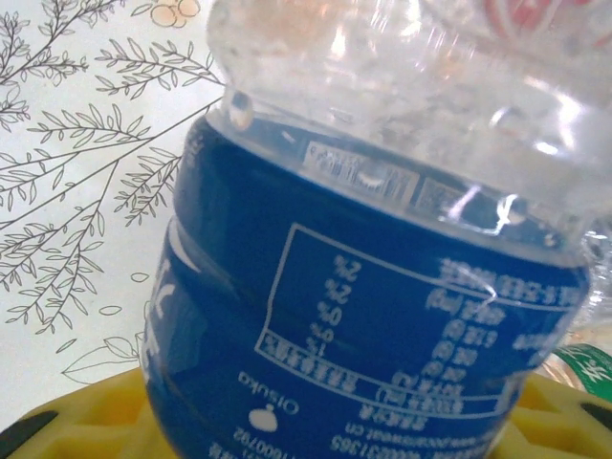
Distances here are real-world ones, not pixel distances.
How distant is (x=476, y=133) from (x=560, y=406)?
0.428 feet

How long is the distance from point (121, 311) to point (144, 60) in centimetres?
9.6

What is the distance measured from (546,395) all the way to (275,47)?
0.478 feet

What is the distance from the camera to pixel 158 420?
6.1 cm

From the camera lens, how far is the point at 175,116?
0.144 m

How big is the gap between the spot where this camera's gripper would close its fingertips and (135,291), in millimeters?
81

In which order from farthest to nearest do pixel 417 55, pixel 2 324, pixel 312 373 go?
pixel 417 55
pixel 2 324
pixel 312 373

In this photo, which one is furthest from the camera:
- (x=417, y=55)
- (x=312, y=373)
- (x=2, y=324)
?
(x=417, y=55)

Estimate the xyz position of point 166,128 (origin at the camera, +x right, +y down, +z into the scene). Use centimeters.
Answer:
(-5.5, -3.9, 14.3)

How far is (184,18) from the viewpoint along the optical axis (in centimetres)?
14.7

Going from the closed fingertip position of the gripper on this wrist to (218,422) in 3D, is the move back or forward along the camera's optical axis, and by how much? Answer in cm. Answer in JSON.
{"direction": "back", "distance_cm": 3.9}

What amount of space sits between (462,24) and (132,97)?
145 mm

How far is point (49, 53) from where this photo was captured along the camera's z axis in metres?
0.138

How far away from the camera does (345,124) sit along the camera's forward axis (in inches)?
6.13

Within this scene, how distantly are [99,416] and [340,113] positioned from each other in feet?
0.434

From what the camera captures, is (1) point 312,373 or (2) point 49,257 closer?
(1) point 312,373

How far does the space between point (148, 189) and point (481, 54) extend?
15.7cm

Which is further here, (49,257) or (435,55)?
(435,55)

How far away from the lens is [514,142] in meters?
0.169

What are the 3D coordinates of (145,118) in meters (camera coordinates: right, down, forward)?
(-0.063, -0.043, 0.142)

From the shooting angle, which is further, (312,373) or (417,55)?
(417,55)

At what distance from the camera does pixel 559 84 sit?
0.571 feet

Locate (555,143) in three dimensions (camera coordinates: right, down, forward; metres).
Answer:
(0.115, -0.040, 0.172)

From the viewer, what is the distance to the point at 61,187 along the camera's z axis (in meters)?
0.136

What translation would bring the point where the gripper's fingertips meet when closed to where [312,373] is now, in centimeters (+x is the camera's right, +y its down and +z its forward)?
(-0.1, -1.6, -4.5)

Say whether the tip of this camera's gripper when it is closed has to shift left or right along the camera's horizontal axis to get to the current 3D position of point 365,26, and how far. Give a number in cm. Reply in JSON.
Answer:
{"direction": "right", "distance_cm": 2.2}

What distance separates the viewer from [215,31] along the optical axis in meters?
0.148
